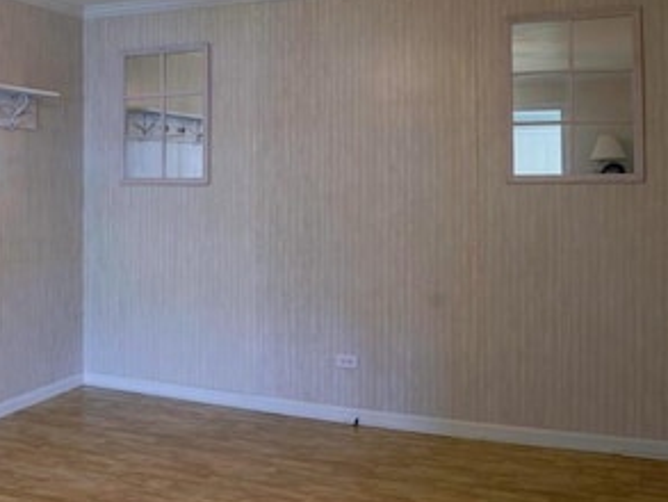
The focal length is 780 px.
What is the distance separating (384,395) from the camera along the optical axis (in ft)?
15.1

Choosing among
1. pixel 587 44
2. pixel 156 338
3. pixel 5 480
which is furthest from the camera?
pixel 156 338

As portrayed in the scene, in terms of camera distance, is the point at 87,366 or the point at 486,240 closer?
the point at 486,240

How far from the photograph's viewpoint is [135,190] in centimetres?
504

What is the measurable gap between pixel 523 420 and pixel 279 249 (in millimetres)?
1664

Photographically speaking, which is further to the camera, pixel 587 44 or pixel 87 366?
pixel 87 366

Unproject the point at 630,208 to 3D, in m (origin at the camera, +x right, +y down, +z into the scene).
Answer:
(1.47, -0.22, 4.21)

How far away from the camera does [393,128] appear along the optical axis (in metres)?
4.52

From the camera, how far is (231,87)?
4812mm

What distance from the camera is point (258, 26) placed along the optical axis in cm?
474

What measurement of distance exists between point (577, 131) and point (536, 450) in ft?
5.52

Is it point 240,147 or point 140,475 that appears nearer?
point 140,475

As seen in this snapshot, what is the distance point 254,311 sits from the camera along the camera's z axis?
482cm

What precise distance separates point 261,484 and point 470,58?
2.51m

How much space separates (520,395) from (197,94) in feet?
8.60

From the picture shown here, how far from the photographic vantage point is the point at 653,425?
13.9ft

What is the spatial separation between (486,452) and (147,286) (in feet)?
7.65

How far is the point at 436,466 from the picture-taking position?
396 cm

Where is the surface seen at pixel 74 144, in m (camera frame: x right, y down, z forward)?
(-1.76, -0.72, 5.03)

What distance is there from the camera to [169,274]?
499 centimetres

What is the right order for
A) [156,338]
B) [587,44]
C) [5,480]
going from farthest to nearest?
[156,338]
[587,44]
[5,480]

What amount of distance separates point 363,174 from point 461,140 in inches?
22.6

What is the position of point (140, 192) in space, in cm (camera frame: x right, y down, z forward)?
(-130, -39, 503)
